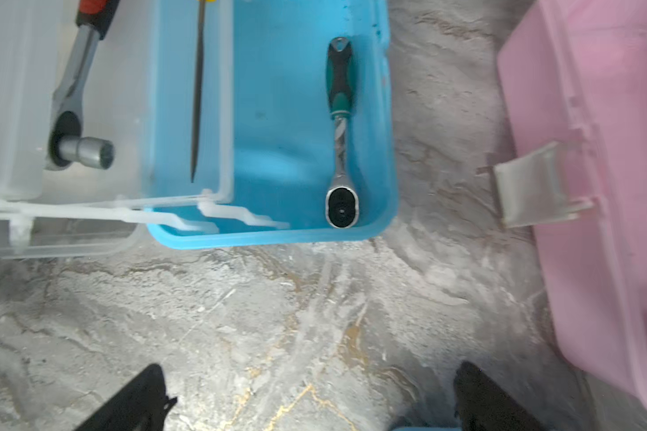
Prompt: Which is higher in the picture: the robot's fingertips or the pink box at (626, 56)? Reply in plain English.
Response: In the picture, the pink box at (626, 56) appears higher than the robot's fingertips.

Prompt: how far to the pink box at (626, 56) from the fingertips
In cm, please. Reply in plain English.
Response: It measures 36.6cm.

